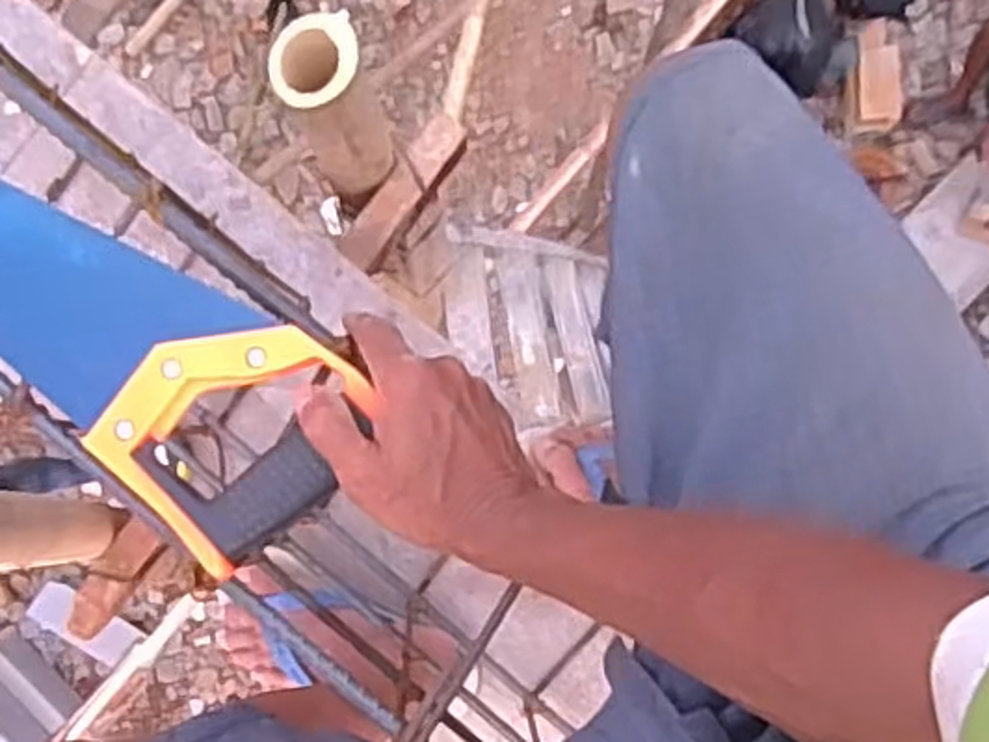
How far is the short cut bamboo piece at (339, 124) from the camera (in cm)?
99.1
